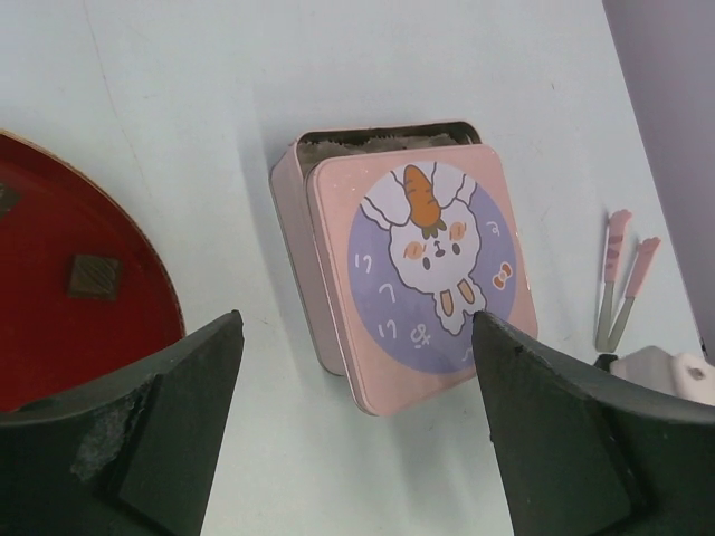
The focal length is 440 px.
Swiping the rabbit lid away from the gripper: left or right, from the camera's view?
Right
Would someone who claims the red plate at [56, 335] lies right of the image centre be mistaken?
Yes
